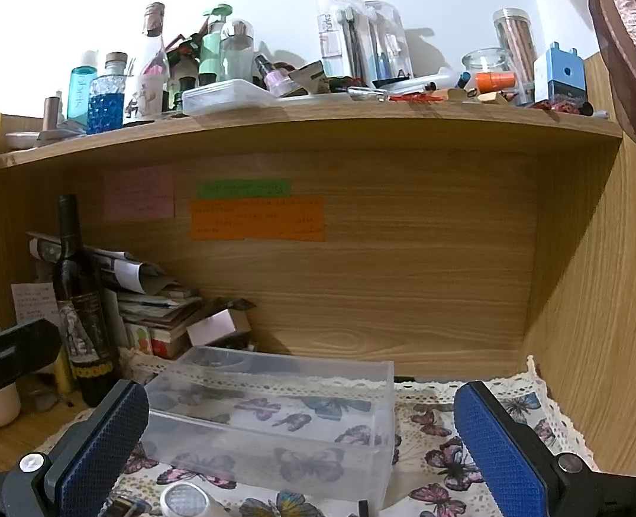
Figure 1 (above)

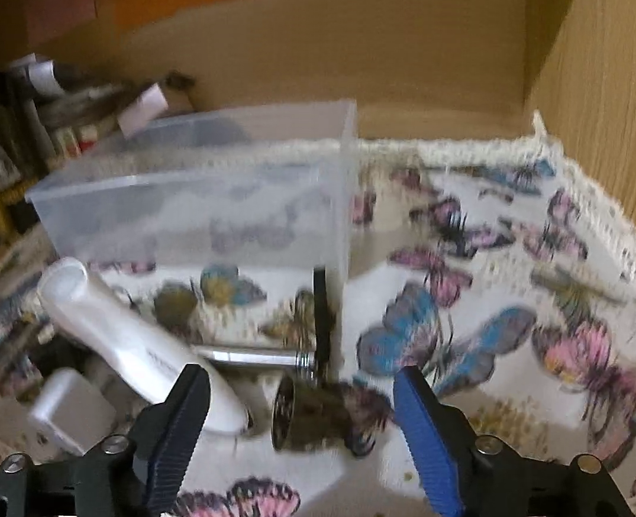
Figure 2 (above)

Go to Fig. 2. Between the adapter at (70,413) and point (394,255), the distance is 21 centimeters.
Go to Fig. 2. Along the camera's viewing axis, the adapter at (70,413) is 12 centimeters out.
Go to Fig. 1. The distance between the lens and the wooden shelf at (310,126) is 31 centimeters.
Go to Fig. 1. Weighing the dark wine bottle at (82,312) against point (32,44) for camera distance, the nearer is the dark wine bottle at (82,312).
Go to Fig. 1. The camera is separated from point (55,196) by 52 centimeters.
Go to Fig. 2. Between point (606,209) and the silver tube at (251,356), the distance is 29 centimeters.
